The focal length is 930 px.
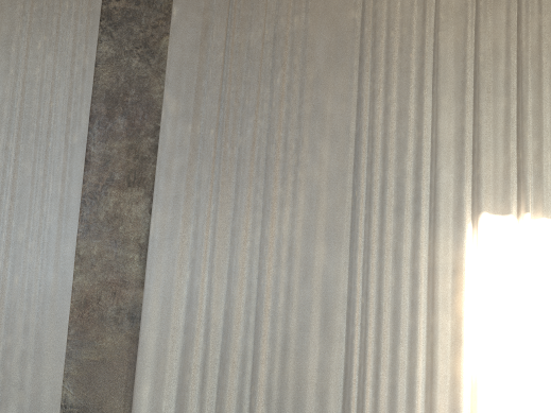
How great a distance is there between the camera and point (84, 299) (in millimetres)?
11593

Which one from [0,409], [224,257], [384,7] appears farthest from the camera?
[384,7]

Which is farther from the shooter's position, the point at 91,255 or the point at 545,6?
the point at 545,6

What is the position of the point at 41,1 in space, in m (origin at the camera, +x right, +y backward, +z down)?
(-3.12, -12.49, -2.73)

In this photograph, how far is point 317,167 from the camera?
12.1 metres

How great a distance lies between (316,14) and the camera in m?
12.7

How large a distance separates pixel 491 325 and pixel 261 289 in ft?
9.52

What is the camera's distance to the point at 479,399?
1139 centimetres

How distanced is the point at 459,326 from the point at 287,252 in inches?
91.6

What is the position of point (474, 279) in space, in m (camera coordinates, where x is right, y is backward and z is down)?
(2.51, -11.91, 0.94)

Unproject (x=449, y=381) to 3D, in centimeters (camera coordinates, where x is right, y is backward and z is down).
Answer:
(214, -1149, 216)

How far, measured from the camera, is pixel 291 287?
38.2ft

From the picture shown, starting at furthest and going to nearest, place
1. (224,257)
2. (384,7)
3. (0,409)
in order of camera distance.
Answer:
(384,7) > (224,257) > (0,409)

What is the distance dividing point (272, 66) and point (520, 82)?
329cm

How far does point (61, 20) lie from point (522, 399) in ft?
25.2

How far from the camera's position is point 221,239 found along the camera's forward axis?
11754mm

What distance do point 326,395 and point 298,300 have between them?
1.22 meters

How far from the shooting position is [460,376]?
37.6 feet

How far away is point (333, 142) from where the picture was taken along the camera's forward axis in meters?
12.2

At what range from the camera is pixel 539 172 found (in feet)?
40.4

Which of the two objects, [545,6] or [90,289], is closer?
[90,289]

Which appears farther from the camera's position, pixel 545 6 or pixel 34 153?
pixel 545 6

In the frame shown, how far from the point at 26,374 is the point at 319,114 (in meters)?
4.98
